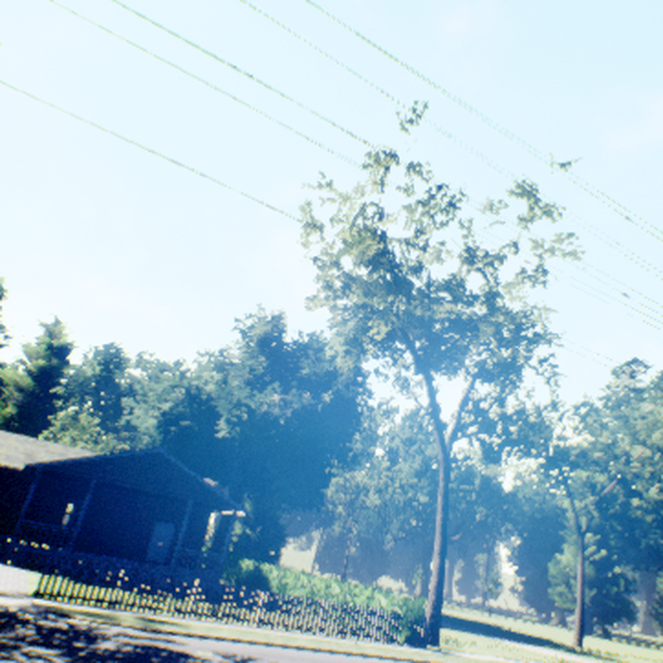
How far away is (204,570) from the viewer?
113 ft

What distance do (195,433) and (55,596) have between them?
1333 inches

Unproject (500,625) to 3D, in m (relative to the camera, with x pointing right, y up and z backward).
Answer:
(16.49, -28.40, -54.50)

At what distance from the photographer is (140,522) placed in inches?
1402

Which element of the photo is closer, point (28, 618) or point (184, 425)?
point (28, 618)

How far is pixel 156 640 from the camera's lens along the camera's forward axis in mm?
15672

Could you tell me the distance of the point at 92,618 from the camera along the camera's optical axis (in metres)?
16.7

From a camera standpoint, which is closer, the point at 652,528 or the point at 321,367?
the point at 321,367

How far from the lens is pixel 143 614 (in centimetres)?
1920

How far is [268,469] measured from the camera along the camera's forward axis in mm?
49343

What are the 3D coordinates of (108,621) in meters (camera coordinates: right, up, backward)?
(-6.02, -8.02, -16.57)

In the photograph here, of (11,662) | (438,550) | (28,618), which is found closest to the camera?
(11,662)

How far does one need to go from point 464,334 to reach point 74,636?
1813cm

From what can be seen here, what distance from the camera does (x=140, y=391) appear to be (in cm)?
5353

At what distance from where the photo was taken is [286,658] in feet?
53.1

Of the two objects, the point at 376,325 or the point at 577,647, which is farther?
the point at 577,647

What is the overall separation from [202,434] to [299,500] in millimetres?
9724

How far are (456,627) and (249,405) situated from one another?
21.9 m

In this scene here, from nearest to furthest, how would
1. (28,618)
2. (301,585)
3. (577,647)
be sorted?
(28,618), (301,585), (577,647)

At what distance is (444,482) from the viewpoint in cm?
2880

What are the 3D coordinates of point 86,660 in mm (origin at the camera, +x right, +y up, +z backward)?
(-4789, -6571, -12013)

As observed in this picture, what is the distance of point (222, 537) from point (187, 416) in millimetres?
11313

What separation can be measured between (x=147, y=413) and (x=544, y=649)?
36.9 meters
